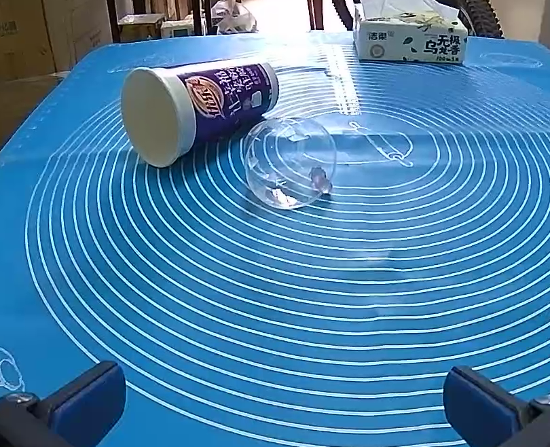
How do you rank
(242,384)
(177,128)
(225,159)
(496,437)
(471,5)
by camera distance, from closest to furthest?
(496,437)
(242,384)
(177,128)
(225,159)
(471,5)

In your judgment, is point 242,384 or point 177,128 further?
point 177,128

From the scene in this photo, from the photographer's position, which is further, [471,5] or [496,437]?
[471,5]

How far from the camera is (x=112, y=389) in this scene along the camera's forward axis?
0.405 feet

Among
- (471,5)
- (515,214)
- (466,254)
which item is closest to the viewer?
(466,254)

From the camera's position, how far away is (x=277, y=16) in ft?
7.107

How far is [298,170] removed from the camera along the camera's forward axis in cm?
39.8

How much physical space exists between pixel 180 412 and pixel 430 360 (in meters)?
0.129

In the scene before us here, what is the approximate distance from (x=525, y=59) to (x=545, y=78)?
6.8cm

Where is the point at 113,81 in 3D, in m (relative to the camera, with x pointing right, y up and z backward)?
(-0.199, 0.176, -0.585)

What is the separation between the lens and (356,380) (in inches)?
9.44

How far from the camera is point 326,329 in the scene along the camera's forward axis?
0.267m

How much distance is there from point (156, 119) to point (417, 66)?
0.345 meters

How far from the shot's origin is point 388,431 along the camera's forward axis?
21.5 cm

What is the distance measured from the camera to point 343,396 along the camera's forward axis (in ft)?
0.763

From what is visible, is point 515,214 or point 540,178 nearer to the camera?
point 515,214

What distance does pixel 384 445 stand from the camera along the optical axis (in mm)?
209

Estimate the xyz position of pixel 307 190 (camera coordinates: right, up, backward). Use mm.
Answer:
(24, 24, -374)

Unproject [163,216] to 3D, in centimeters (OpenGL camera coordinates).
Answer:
(-7.9, 0.5, -35.6)

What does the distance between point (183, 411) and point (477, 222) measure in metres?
0.233

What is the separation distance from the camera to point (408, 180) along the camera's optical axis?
380 mm

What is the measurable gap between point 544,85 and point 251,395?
52.5 centimetres

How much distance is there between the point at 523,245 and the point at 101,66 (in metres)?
0.563
